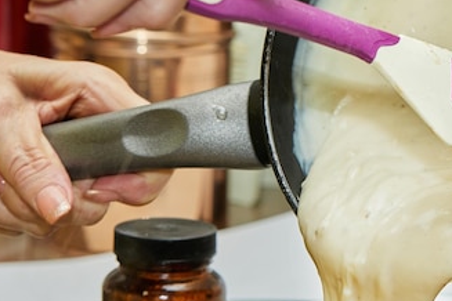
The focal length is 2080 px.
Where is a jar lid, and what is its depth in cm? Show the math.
Location: (163, 242)
Opposite edges: (114, 243), (214, 239)
Span in the image = √((214 - 114)² + (243 - 239)²) = 100 px
Actual span ≈ 5.1 cm
Depth = focal length × actual span / span in the image = 2080 × 5.1 / 100 = 106.1 cm
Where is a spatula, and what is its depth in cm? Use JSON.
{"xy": [398, 60], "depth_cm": 89.2}
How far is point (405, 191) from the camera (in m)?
0.939
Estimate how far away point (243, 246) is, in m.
1.457
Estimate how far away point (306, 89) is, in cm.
98.8
